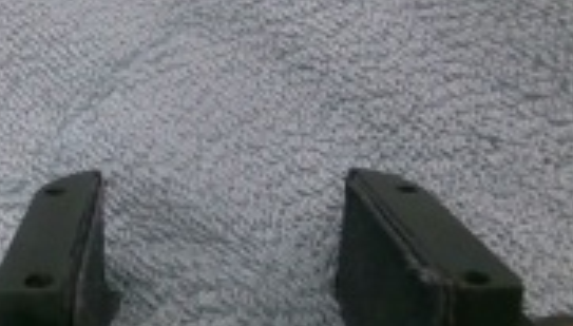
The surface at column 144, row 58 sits 156 mm from the camera.
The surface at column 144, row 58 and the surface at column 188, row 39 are 11 mm apart.
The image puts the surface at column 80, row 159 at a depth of 143 mm.
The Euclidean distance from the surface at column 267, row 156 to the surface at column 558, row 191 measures 55 mm.
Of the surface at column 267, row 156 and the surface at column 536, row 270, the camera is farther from the surface at column 267, row 156.
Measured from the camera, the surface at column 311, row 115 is 148 mm away.
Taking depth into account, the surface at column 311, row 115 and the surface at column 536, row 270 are 54 mm apart.
